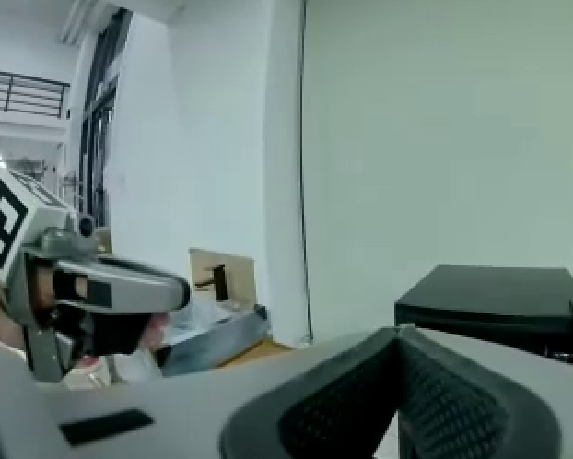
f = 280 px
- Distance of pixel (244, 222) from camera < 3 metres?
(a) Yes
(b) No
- a
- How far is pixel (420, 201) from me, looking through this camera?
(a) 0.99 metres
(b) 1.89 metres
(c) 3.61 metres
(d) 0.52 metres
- a
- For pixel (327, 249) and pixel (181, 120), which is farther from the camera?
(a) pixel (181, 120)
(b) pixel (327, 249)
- a
